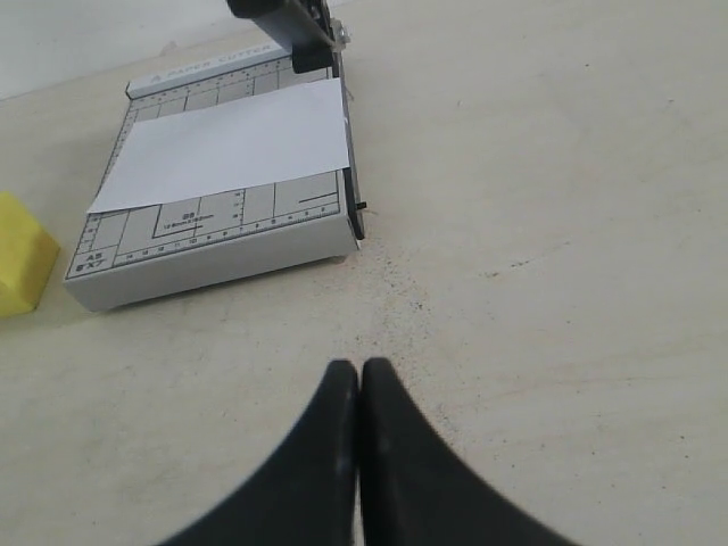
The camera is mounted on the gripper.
Q: Less than 900 millimeters from the camera: is that where point 296,109 is?
A: Yes.
Q: Less than 400 millimeters from the camera: is that where point 687,148 is?
A: Yes.
Q: Less than 130 millimeters from the camera: is that where point 58,494 is?
A: No.
